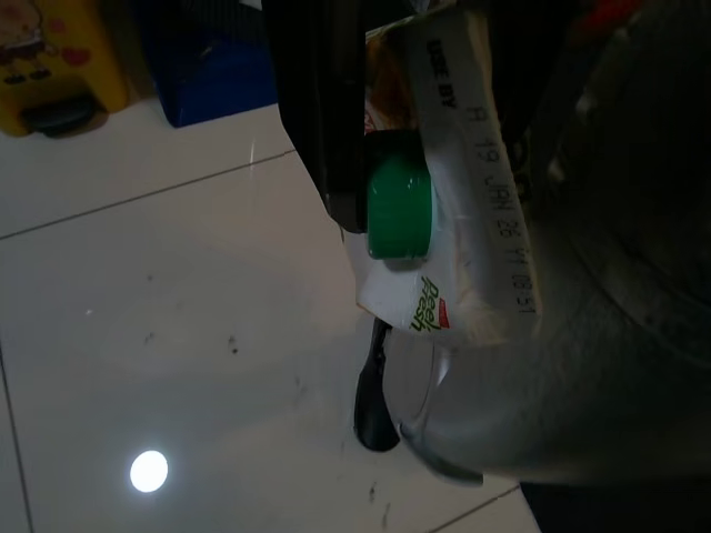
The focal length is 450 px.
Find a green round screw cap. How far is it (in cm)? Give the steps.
Position in the image: (401, 182)
Edge pixels: (399, 153), (399, 258)
Span in pixels = 258 - 153 = 105 px
Real span ~ 2.0 cm
Depth = focal length * real span / span in pixels = 450 * 2.0 / 105 = 8.6 cm
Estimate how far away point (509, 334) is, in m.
0.084
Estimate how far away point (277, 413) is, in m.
0.594
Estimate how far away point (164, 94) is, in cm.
63.3
